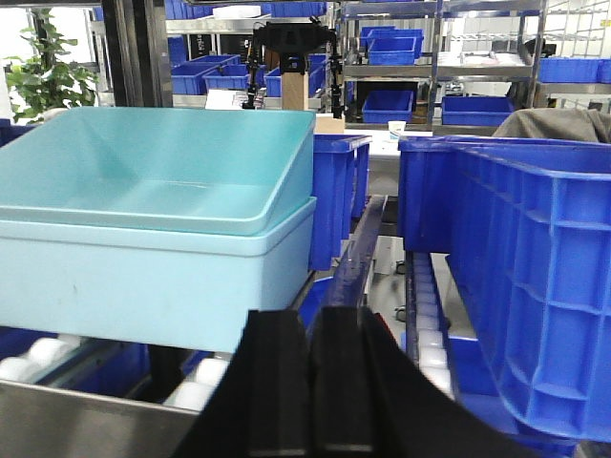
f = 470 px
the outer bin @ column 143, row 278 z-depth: 0.380 metres
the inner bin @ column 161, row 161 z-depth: 0.602 metres
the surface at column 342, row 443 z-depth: 0.075 metres
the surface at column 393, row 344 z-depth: 0.102 metres
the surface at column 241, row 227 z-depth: 0.359 metres
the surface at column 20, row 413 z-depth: 0.300 metres
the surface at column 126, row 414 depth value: 0.285 metres
